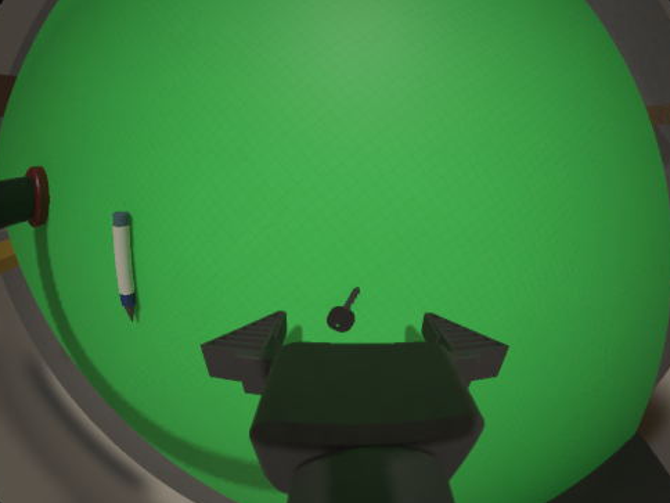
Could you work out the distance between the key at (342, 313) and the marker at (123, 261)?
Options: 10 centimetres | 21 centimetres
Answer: 21 centimetres
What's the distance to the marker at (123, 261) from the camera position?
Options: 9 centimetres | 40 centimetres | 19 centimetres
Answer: 19 centimetres
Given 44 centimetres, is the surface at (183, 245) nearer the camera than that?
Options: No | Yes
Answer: Yes
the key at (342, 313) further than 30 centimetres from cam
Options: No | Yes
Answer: No
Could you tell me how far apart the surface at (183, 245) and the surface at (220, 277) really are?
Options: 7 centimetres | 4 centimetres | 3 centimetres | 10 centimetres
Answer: 4 centimetres
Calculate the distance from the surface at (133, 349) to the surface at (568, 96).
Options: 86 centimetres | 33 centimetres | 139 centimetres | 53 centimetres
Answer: 53 centimetres
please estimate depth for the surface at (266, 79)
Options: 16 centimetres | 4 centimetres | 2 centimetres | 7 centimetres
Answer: 16 centimetres
